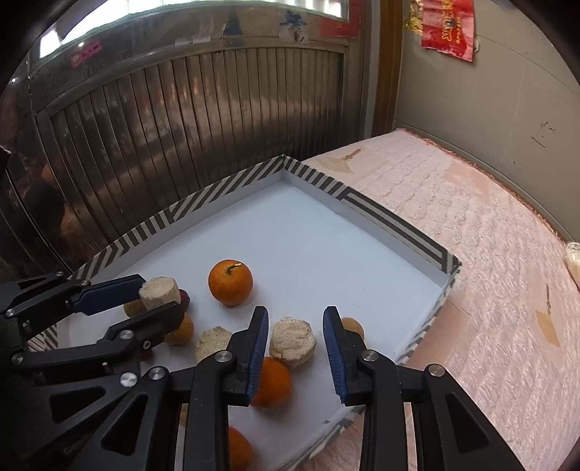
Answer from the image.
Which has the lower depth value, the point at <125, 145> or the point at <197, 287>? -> point at <197, 287>
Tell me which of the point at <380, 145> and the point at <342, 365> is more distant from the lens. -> point at <380, 145>
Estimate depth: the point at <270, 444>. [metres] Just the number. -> 0.100
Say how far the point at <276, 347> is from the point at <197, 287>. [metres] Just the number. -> 0.089
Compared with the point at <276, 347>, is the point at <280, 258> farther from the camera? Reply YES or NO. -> YES
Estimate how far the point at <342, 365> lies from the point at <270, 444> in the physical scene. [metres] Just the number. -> 0.083
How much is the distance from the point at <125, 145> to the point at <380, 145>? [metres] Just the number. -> 0.446
